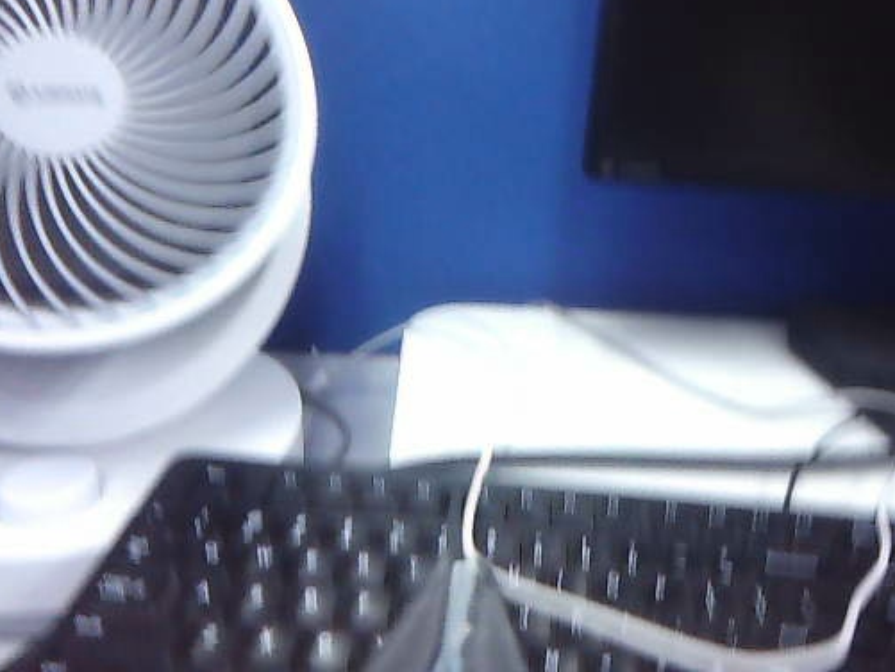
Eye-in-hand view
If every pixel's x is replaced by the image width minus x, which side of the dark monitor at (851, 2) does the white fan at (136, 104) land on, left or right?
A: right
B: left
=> A
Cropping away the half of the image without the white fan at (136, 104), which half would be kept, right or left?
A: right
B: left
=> B
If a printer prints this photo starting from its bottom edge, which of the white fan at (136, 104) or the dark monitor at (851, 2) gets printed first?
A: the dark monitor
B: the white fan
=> B
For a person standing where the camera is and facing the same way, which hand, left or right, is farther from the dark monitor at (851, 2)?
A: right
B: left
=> B
